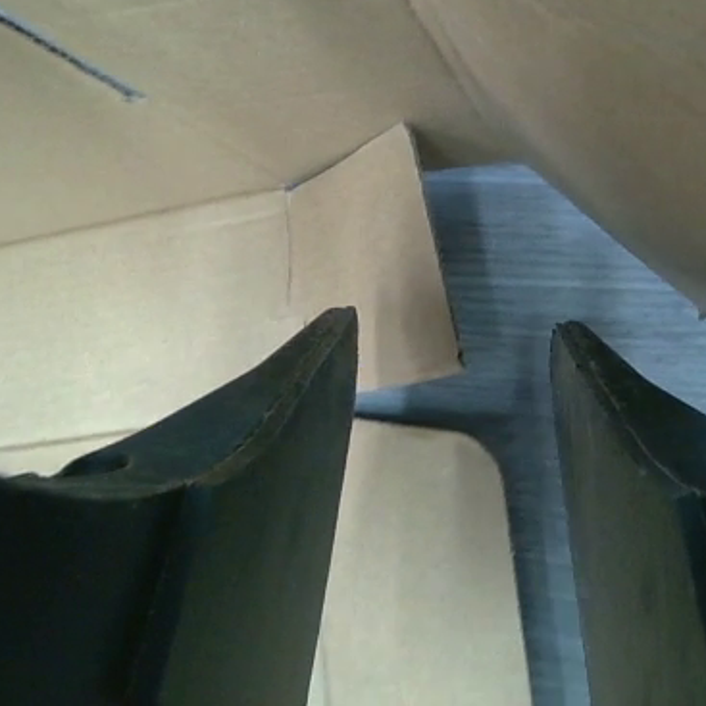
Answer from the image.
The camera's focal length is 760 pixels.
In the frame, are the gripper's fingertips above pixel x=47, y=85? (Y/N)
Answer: N.
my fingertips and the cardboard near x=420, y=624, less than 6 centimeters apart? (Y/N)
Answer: N.
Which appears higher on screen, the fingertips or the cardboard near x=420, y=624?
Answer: The fingertips.
